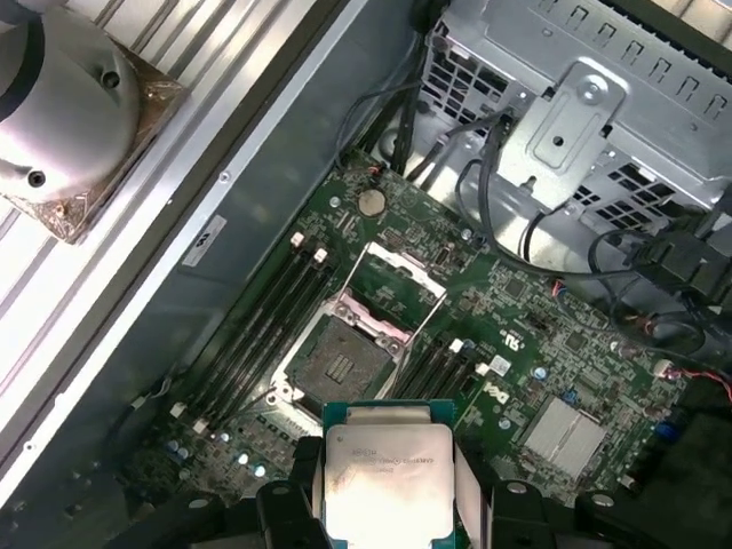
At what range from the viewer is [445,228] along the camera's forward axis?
1.113 feet

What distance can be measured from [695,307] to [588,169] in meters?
0.10

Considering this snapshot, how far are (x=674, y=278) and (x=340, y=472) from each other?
0.23 m

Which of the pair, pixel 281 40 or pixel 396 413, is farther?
pixel 281 40

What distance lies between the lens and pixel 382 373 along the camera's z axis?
0.33 meters

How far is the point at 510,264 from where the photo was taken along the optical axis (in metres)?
0.33

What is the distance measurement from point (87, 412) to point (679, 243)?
34.1 centimetres

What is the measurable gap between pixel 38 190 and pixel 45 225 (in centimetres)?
3.1

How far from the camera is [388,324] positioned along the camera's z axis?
32.1cm

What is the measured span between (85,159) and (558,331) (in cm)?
37.4

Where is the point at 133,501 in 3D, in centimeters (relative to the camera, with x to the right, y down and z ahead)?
(-15.8, 15.3, 30.9)

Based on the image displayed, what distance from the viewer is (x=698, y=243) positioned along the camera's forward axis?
259 mm

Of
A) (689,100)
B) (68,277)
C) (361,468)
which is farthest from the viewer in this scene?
(68,277)

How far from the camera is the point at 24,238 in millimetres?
373

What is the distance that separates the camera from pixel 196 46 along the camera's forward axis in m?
0.38

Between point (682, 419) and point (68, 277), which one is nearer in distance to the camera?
point (682, 419)

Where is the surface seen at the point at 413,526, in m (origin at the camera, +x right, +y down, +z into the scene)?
(0.017, 0.083, 0.151)

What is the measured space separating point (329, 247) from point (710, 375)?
271mm

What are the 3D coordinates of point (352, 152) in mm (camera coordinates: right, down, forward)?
(-8, -96, 345)

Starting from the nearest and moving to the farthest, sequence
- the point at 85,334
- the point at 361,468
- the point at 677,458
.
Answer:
the point at 361,468 < the point at 85,334 < the point at 677,458

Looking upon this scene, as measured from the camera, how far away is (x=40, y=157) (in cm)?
31.5

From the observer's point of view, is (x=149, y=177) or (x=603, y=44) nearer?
(x=603, y=44)

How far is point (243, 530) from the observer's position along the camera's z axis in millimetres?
100
